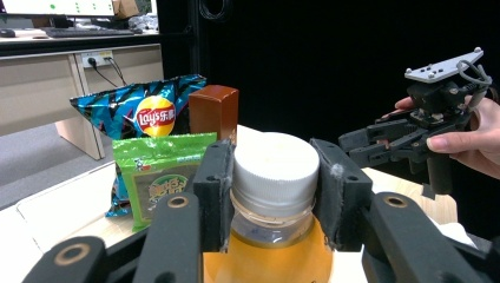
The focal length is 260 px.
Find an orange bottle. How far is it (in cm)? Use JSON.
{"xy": [278, 250], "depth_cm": 8.6}
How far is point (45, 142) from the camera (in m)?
1.778
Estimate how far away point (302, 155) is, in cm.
9.2
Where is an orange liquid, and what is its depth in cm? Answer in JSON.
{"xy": [297, 262], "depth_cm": 8.7}
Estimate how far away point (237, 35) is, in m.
1.301
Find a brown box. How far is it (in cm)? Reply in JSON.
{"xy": [214, 100], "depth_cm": 31.8}
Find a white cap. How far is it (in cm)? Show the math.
Location: (276, 160)
Edge pixels: (233, 171), (316, 178)
Apparent size = √((316 - 233)² + (178 - 171)²) = 83 px
Physical size ≈ 2.8 cm
Distance from the camera = focal length · physical size / apparent size = 260 · 2.8 / 83 = 8.8 cm
